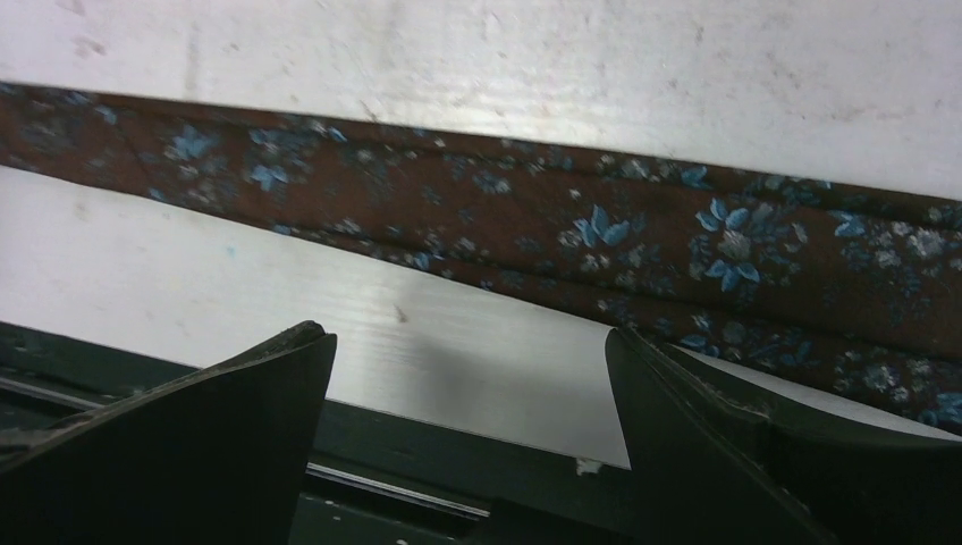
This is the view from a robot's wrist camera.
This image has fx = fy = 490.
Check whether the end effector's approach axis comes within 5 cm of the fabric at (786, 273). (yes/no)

no

